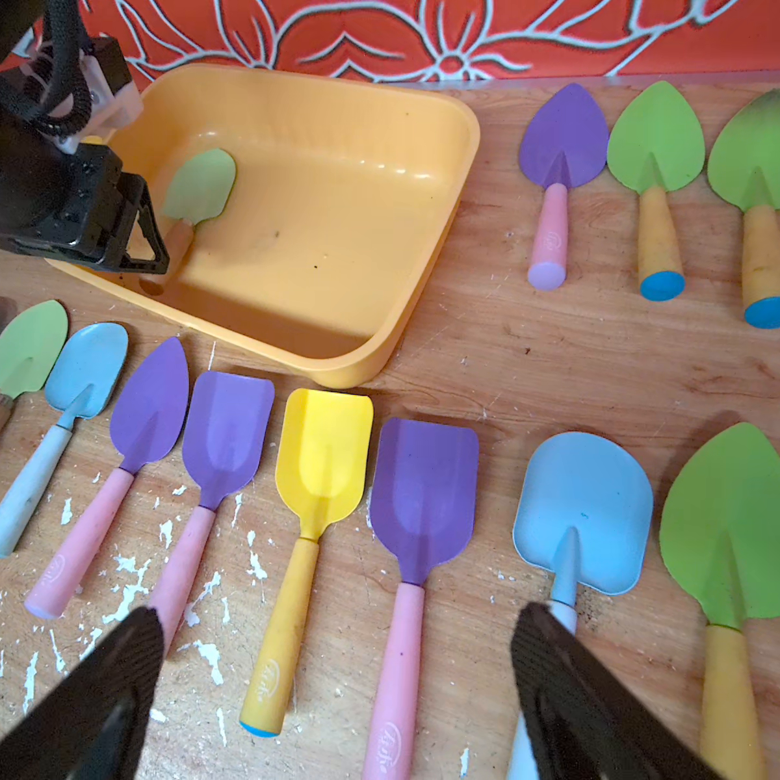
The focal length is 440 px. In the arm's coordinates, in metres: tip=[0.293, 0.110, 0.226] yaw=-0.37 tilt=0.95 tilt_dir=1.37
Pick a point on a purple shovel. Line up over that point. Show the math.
Purple shovel: pixel (150, 410)
Going straight down, the gripper lands at: (413, 624)
Error right in the image ~ -0.216 m
Error up in the image ~ 0.152 m
Image right, in the arm's axes = (cos(yaw), sin(yaw)) = (cos(-0.37), sin(-0.37)) = (0.932, -0.362)
Image up, in the arm's axes = (-sin(yaw), cos(yaw)) = (0.362, 0.932)
Move = error right * image right + error up * image up = -0.216 * (0.932, -0.362) + 0.152 * (0.362, 0.932) = (-0.146, 0.220) m
New position = tip + move = (0.293, 0.110) + (-0.146, 0.220) = (0.147, 0.330) m
Distance to move = sqrt((-0.146)**2 + 0.220**2) = 0.264 m
Lined up before the move (within 0.02 m)? 0.264 >= 0.02, so no
